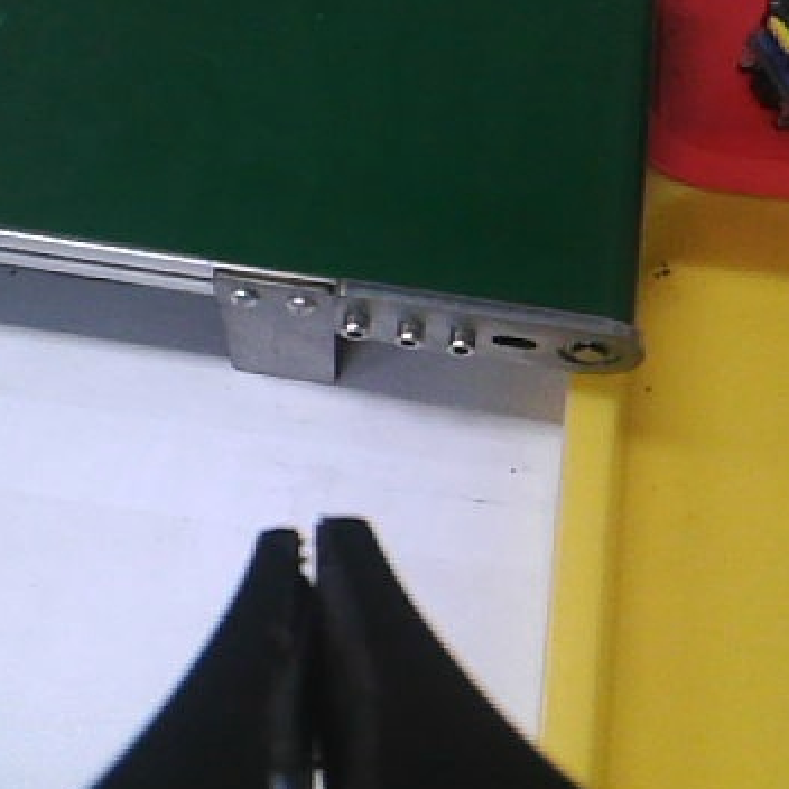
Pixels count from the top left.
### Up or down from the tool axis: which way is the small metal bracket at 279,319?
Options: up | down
down

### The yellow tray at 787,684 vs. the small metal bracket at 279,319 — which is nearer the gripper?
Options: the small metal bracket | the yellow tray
the small metal bracket

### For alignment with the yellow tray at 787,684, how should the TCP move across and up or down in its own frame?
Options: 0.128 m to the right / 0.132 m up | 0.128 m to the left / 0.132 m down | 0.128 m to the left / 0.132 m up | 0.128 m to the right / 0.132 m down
0.128 m to the right / 0.132 m down

